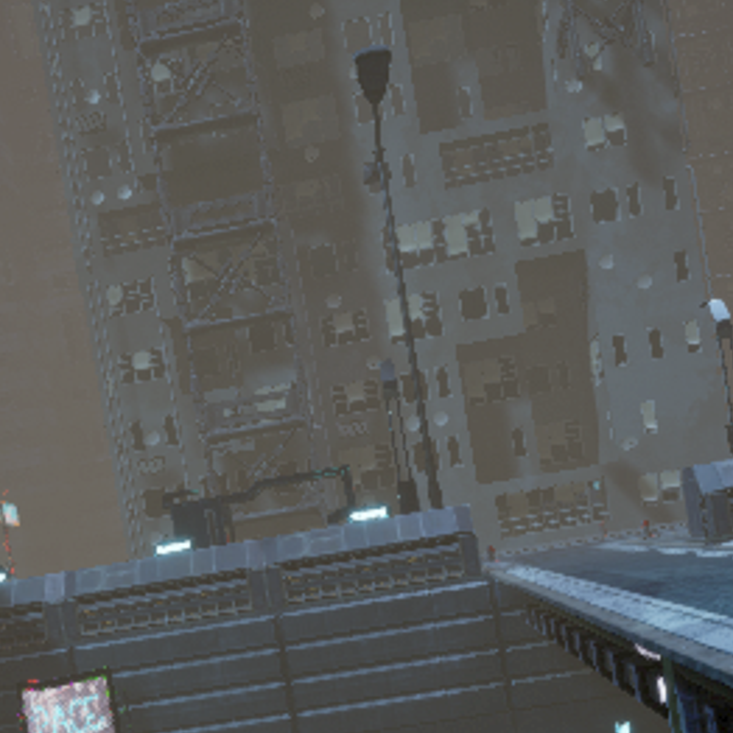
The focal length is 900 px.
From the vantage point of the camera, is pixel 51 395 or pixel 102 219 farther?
pixel 51 395

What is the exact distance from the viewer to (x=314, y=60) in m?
42.2

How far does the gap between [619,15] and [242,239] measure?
18.2 metres

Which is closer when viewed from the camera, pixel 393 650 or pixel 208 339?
pixel 393 650

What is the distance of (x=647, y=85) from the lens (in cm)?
4137

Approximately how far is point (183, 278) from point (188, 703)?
20365 millimetres

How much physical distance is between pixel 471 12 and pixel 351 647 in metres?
33.7

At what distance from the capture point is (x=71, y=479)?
235 feet

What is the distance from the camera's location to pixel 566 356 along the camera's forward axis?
4394cm

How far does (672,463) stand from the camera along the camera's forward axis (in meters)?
38.4

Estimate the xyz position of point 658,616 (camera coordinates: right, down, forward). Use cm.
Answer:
(361, 313, 1085)

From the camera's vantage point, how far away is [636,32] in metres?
41.8

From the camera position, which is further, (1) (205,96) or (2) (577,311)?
(2) (577,311)

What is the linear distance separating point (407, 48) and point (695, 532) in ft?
82.7

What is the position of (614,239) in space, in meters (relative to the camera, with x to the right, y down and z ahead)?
(10.23, -4.80, 40.23)

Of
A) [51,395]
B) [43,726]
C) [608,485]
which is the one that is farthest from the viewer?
[51,395]

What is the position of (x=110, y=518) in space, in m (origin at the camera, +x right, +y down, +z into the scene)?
(-20.88, 12.58, 70.85)

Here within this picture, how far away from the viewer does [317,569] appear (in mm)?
24404

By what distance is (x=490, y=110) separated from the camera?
152 ft

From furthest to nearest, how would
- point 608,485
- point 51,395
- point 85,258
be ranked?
point 51,395 → point 85,258 → point 608,485

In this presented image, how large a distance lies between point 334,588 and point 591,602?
11.9m

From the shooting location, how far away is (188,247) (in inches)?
1505

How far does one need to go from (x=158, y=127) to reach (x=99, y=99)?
485cm
